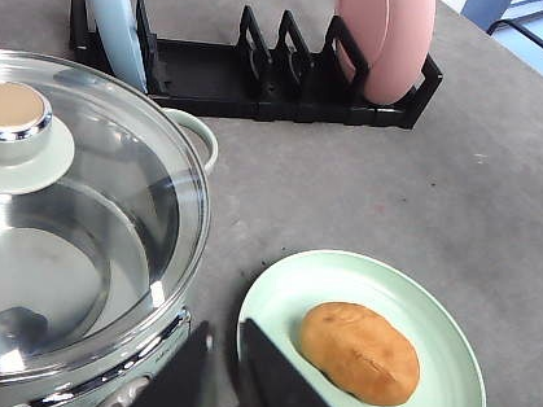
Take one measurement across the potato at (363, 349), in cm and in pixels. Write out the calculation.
Real span ≈ 6.3 cm
Endpoints: (333, 383), (388, 322)
Span in the image = √((388 − 333)² + (383 − 322)²) = 82 px
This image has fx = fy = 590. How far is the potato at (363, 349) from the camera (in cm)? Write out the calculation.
Distance = focal length × real span / span in the image = 590 × 6.3 / 82 = 45.3 cm
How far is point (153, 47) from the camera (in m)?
0.653
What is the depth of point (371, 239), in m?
0.585
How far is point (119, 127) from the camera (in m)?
0.425
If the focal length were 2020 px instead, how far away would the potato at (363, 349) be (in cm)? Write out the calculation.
Distance = focal length × real span / span in the image = 2020 × 6.3 / 82 = 155.2 cm
